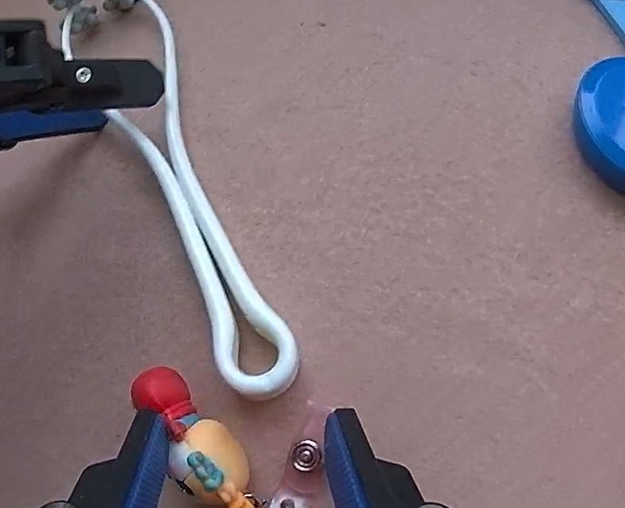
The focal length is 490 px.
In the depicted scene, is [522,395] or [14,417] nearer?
[522,395]

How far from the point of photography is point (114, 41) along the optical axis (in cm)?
21.0

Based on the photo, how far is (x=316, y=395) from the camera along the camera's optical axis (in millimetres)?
127

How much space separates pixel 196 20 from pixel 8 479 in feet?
0.674

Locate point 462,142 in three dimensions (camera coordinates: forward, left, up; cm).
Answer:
(14.1, -4.6, 3.4)

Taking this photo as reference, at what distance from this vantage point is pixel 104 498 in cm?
7.4

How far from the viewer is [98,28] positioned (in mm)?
220

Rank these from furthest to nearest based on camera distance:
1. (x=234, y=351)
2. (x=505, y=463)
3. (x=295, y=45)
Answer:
1. (x=295, y=45)
2. (x=234, y=351)
3. (x=505, y=463)

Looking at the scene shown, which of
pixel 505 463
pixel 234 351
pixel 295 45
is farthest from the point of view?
pixel 295 45

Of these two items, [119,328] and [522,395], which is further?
[119,328]

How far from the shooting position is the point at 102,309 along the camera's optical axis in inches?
6.14

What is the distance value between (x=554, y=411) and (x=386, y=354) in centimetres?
4.7

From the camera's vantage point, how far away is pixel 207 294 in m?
0.139

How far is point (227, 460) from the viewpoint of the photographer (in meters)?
0.113

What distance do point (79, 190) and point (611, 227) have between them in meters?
0.187

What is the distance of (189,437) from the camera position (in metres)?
0.113

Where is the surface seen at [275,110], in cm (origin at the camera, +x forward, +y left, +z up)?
(16.5, 1.2, 5.0)

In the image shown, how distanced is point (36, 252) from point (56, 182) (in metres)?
0.032

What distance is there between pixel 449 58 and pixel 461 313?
86mm

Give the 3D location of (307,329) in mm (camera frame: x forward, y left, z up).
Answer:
(134, 1, -21)

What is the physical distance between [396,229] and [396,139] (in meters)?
0.030

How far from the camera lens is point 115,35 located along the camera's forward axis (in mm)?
212

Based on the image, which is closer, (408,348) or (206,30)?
(408,348)
